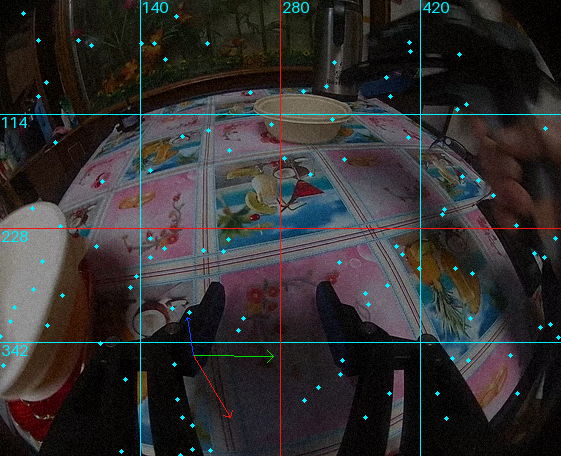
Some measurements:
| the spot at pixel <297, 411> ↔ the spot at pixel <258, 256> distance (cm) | 11.9 |
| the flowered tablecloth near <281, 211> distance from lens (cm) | 20.4 |
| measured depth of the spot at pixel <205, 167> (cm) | 26.0 |
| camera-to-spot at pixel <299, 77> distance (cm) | 106.3 |
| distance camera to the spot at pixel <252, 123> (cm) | 35.4 |
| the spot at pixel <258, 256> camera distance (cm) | 17.1 |
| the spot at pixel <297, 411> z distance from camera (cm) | 9.4 |
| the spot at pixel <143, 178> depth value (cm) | 25.6 |
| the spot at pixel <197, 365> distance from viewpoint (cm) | 6.7 |
